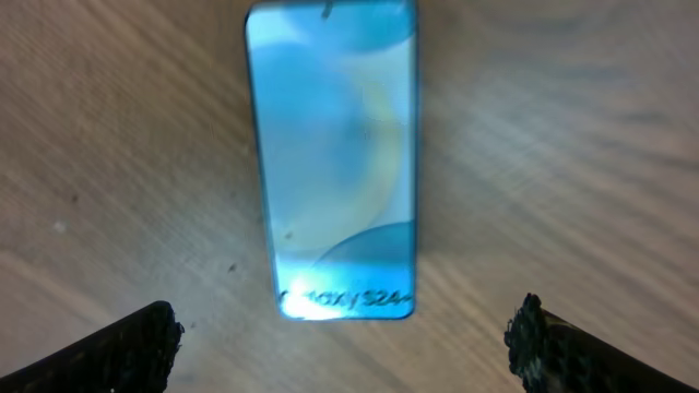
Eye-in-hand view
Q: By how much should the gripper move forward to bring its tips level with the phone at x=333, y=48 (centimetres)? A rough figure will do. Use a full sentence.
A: Only counting the approach direction, the phone is forward of the fingertip plane by 9 centimetres.
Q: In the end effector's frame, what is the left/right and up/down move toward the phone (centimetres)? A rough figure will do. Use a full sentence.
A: You point straight at the phone after moving 1 centimetre to the left and 6 centimetres up.
